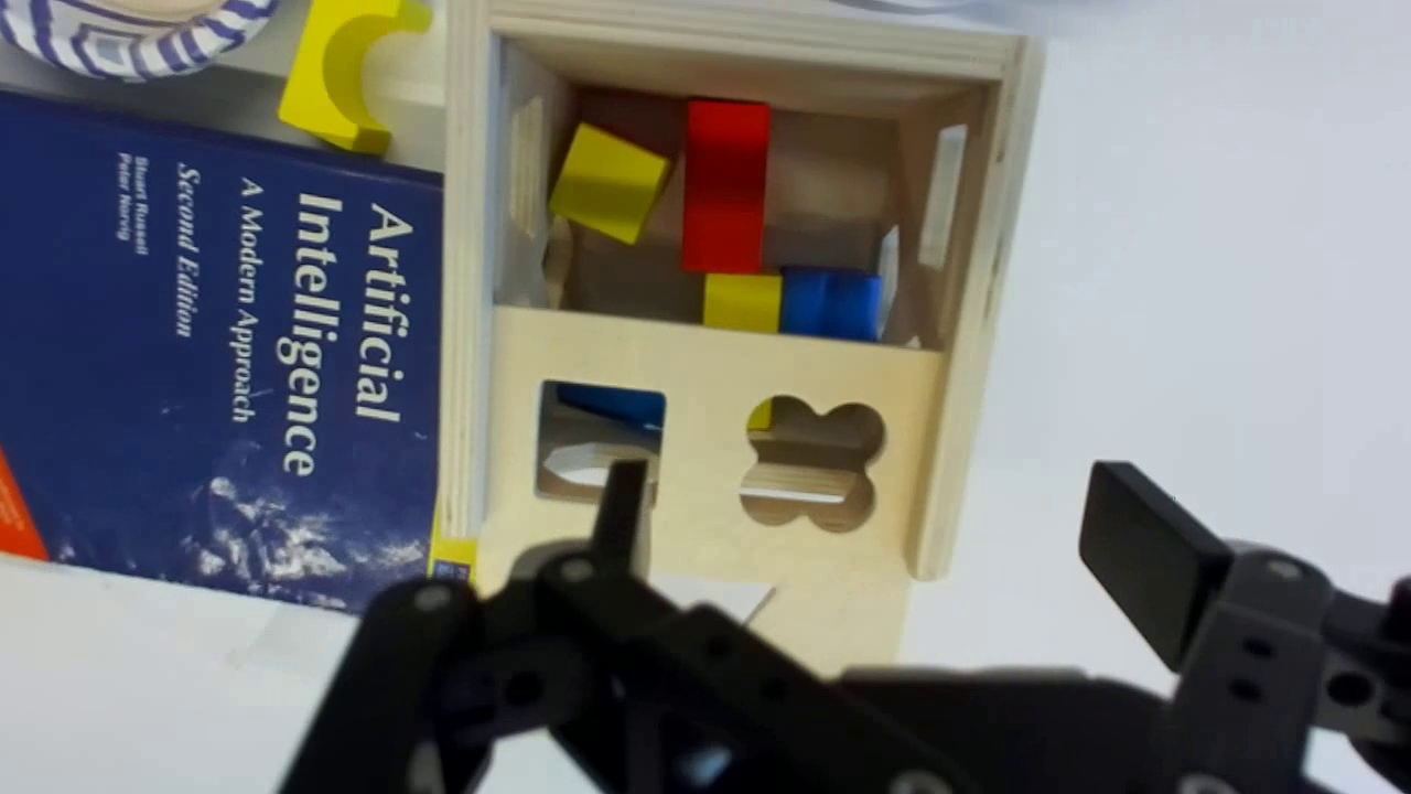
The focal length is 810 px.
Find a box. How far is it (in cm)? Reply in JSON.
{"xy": [860, 185], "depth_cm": 30.8}
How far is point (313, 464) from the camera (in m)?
0.315
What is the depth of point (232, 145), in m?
0.288
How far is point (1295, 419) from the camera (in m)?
0.340
